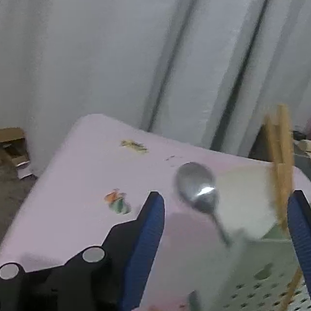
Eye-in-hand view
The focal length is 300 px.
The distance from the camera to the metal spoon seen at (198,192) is 26.5 cm.
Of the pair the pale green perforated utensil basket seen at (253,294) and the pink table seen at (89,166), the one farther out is the pink table.
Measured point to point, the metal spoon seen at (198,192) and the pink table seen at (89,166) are 27.2 cm apart.
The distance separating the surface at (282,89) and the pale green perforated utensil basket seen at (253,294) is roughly 118.6 cm.
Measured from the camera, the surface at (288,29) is 105.1 cm away.
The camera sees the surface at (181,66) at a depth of 100.2 cm.
